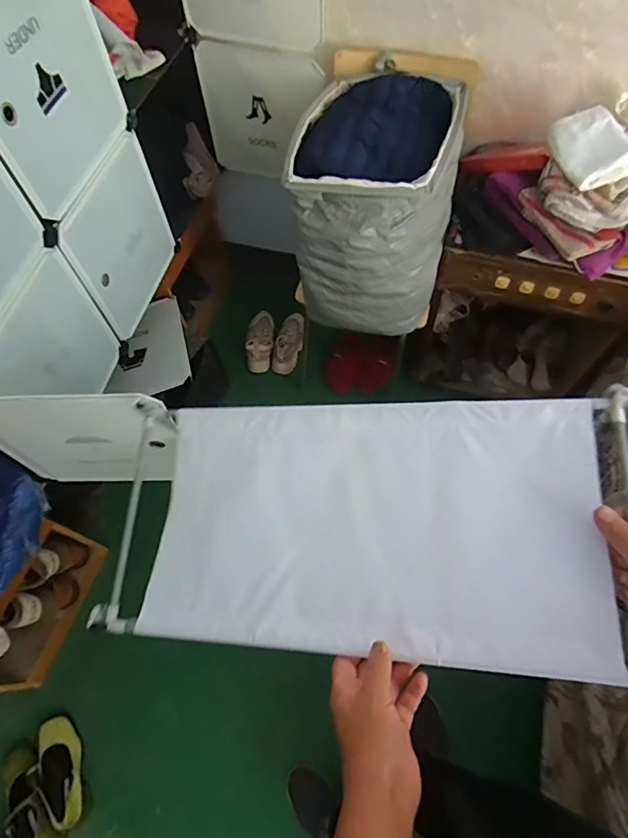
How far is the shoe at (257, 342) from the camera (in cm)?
174.0
